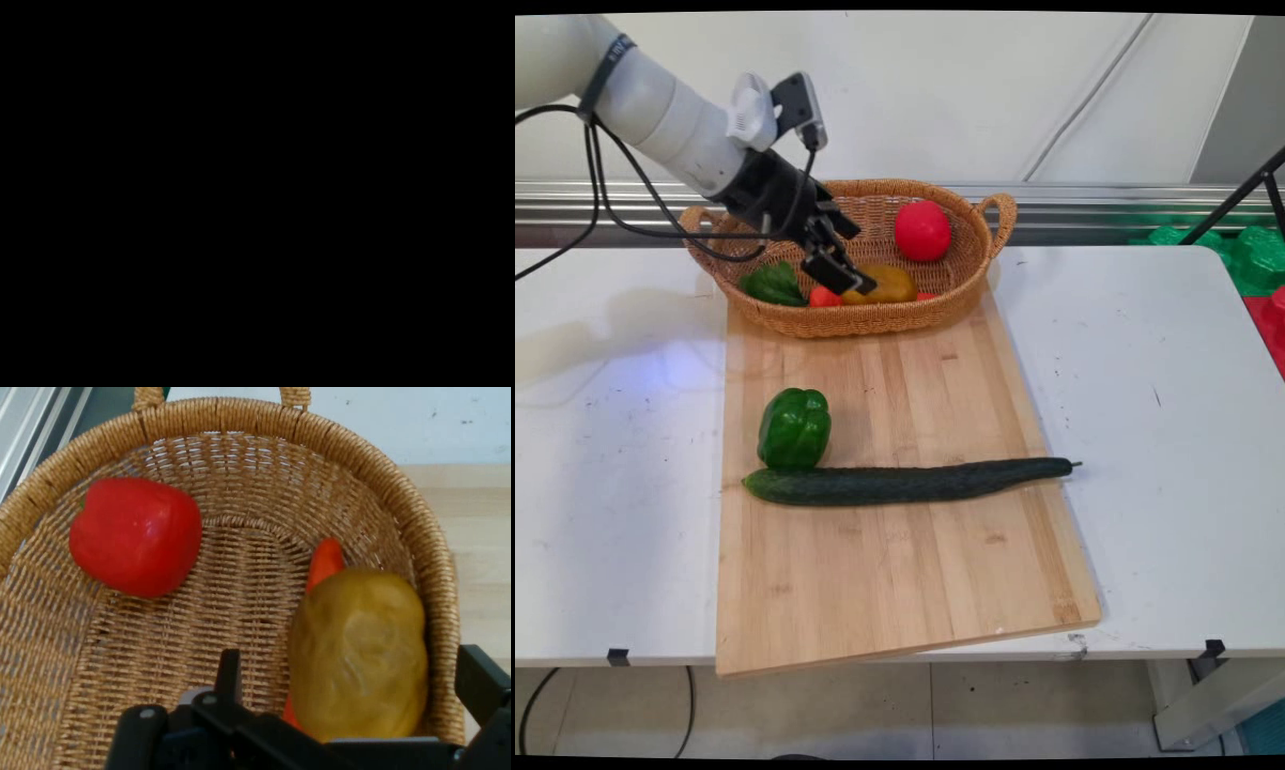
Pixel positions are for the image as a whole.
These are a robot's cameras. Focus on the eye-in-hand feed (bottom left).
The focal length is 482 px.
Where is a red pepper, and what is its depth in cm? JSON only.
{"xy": [134, 534], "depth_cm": 27.4}
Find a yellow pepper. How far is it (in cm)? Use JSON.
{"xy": [358, 654], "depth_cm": 21.5}
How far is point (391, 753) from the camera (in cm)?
10.9
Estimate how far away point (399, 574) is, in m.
0.28
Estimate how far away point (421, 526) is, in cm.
25.4
